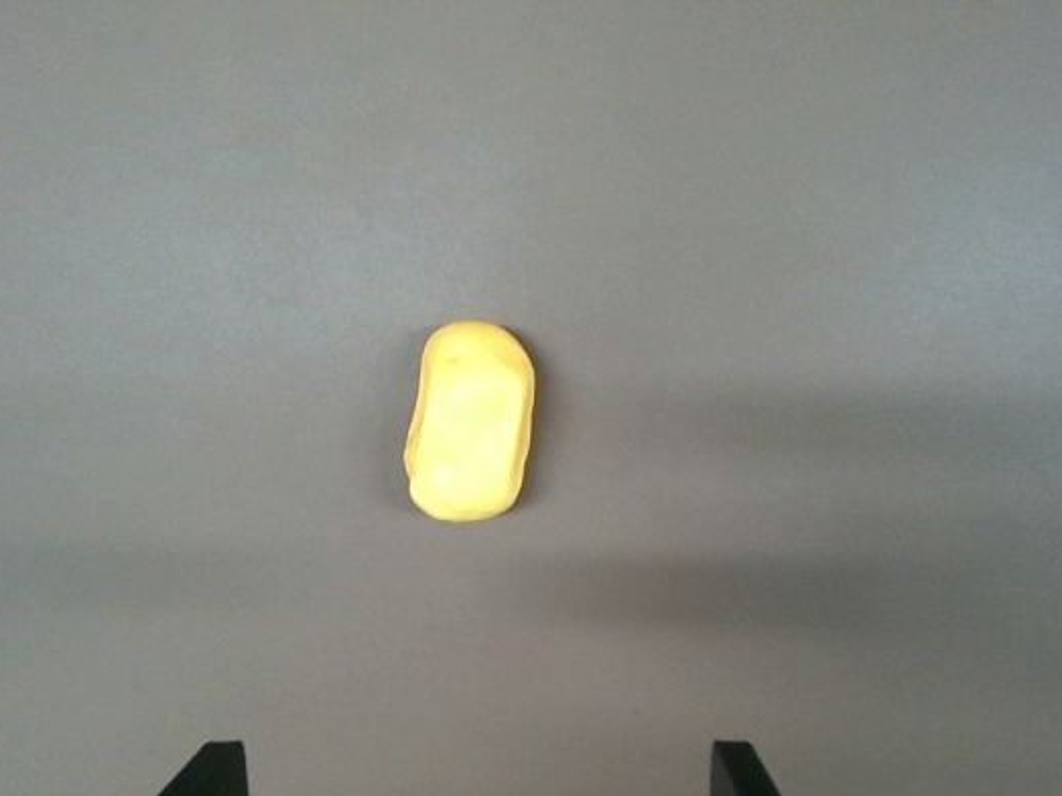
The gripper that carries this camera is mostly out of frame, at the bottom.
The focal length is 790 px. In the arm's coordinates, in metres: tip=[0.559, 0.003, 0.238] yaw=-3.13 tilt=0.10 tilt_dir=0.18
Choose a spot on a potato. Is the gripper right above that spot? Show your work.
Potato: pixel (470, 425)
Where the gripper would land: (554, 569)
Offset right in the image ≈ -0.031 m
Offset up in the image ≈ 0.073 m
Image right, in the arm's axes = (cos(yaw), sin(yaw)) = (cos(-3.13), sin(-3.13)) = (-1.000, -0.012)
Image up, in the arm's axes = (-sin(yaw), cos(yaw)) = (0.012, -1.000)
Move = offset right · image right + offset up · image up = -0.031 · (-1.000, -0.012) + 0.073 · (0.012, -1.000) = (0.032, -0.073) m
Target = tip + move = (0.559, 0.003) + (0.032, -0.073) = (0.591, -0.070) m
Length of the move = √(0.032² + (-0.073)²) = 0.080 m
Lined up (within 0.02 m)? 0.080 ≥ 0.02, so no
